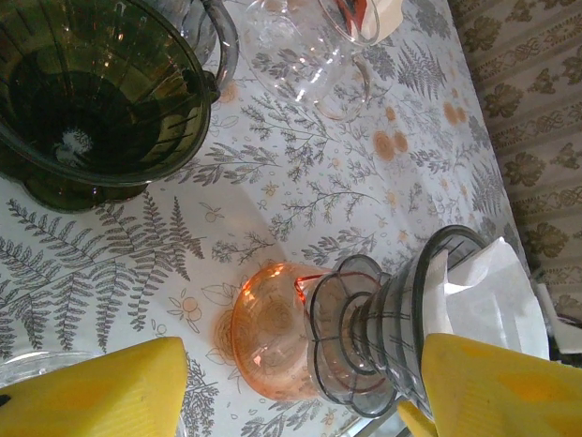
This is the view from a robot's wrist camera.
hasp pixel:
can't see any hasp
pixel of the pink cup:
(x=266, y=330)
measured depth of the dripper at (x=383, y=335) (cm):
17.4
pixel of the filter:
(x=492, y=297)
